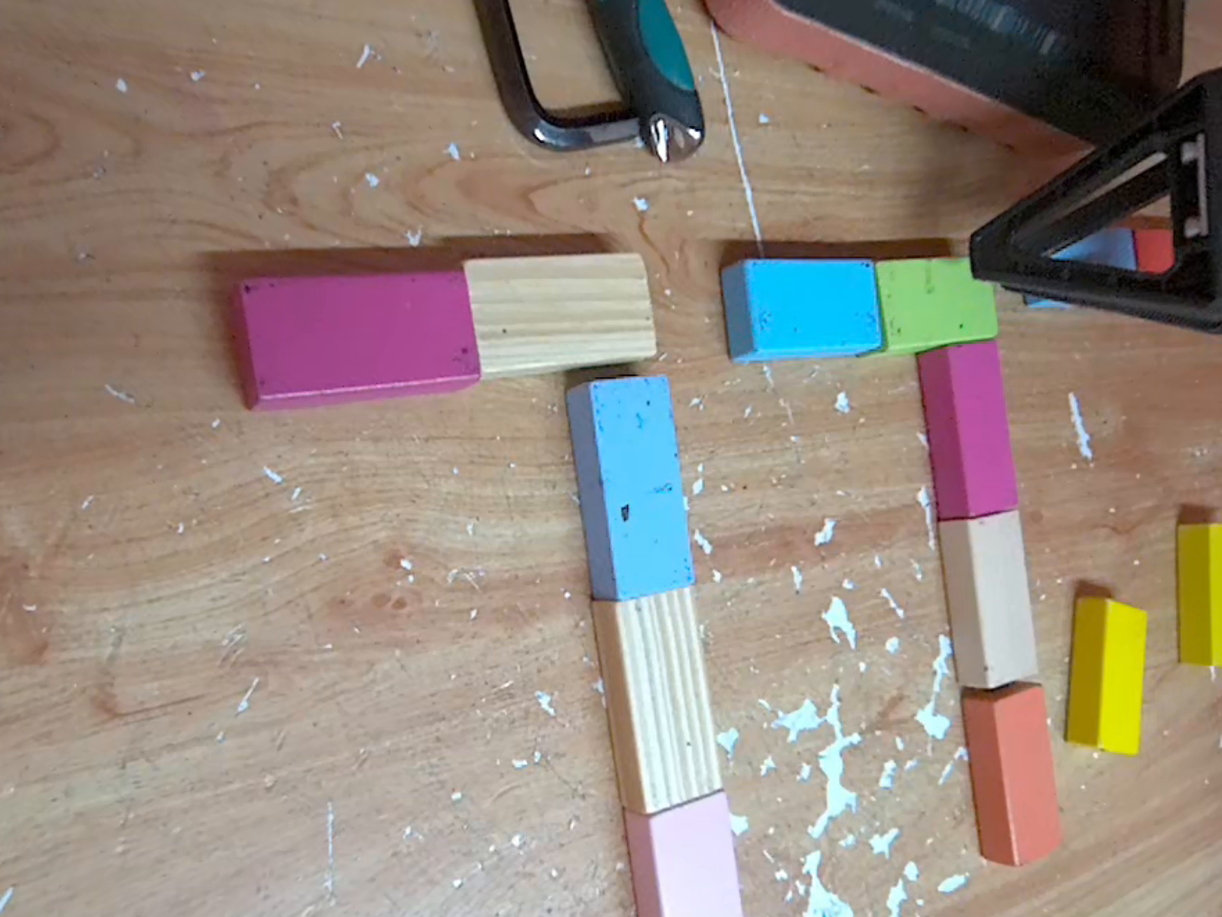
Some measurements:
(1) Please work out how wide the magenta block at pixel (336, 336) is. No need to be exact.
Solution: 3 centimetres
(2) Please work out how wide the blue block at pixel (622, 411) is. No need to be exact.
Solution: 3 centimetres
(3) Actual length of the magenta block at pixel (336, 336), please. No need to be exact.
Solution: 6 centimetres
(4) Quick one: the magenta block at pixel (336, 336) or the blue block at pixel (622, 411), which is farther out from the camera?
Solution: the blue block
(5) Could you estimate how far the yellow block at pixel (1214, 544) is from the camera? No need to be exact.
Solution: 42 centimetres
